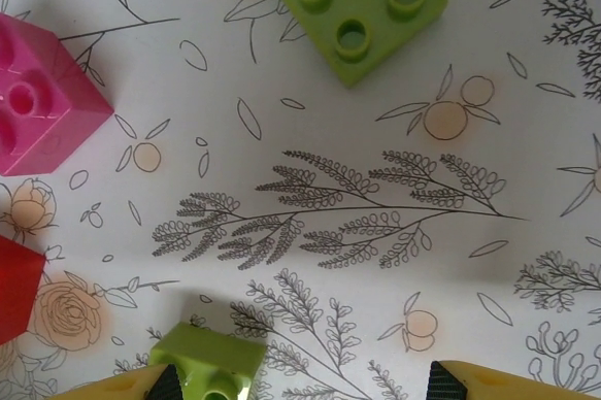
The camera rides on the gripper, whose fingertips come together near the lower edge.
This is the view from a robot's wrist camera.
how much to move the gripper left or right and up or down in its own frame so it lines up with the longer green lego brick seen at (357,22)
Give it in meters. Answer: 0.013 right and 0.076 up
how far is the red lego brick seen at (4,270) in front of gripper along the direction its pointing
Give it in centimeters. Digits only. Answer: 3.7
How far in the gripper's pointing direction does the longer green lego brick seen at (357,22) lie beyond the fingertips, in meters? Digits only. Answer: 0.041
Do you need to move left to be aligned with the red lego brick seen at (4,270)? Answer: yes
